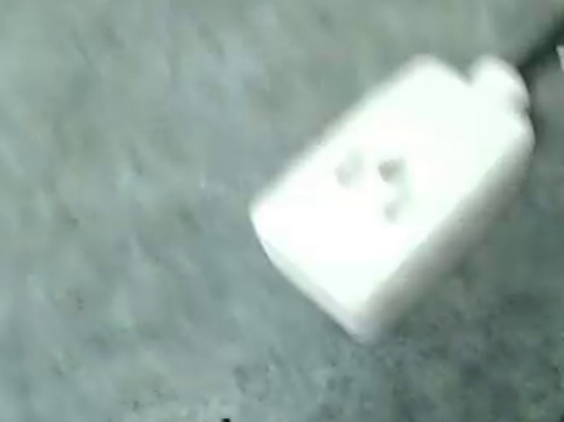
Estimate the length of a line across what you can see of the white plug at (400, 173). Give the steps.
True size ≈ 3.4 cm
Edge pixels: (343, 116), (469, 243)
Size in the image = √((469 − 343)² + (243 − 116)²) = 179 px
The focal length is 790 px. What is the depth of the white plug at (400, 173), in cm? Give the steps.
Distance = focal length × true size / size in the image = 790 × 3.4 / 179 = 15.0 cm
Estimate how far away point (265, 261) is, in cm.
16.6
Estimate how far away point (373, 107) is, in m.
0.147
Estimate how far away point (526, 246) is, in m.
0.153
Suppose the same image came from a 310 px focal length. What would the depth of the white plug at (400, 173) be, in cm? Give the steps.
Distance = focal length × true size / size in the image = 310 × 3.4 / 179 = 5.9 cm
